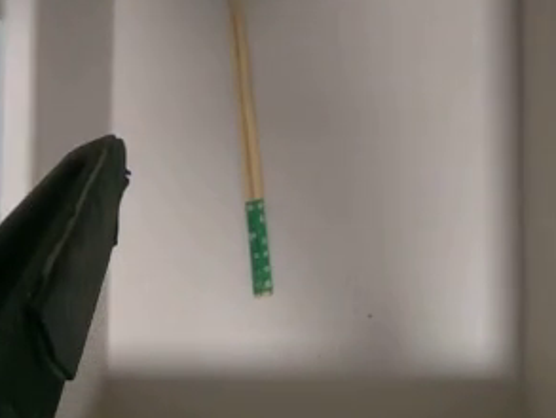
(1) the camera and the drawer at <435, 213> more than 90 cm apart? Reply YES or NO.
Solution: NO.
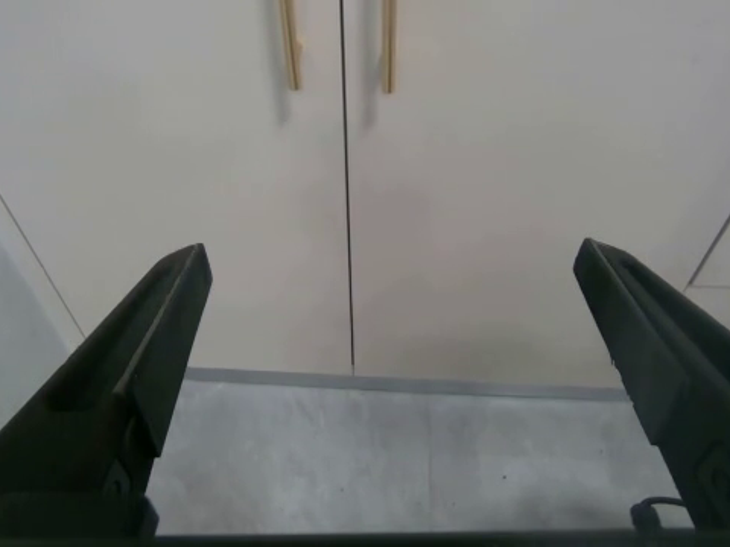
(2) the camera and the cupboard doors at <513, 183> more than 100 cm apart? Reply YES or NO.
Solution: NO.
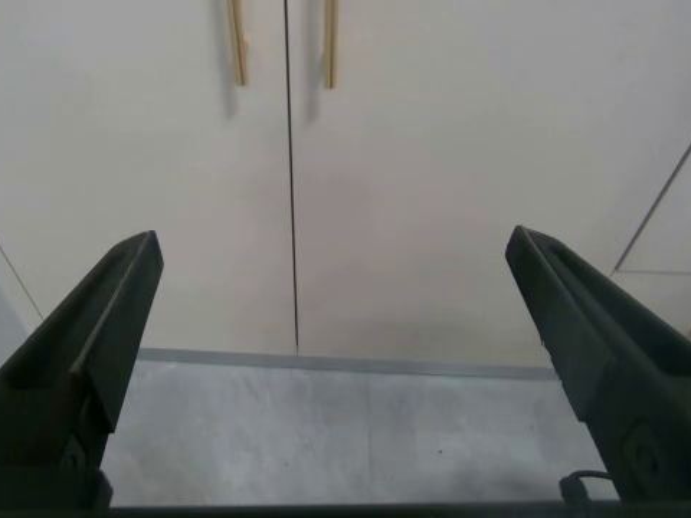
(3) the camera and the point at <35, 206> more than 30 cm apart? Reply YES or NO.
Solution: YES.
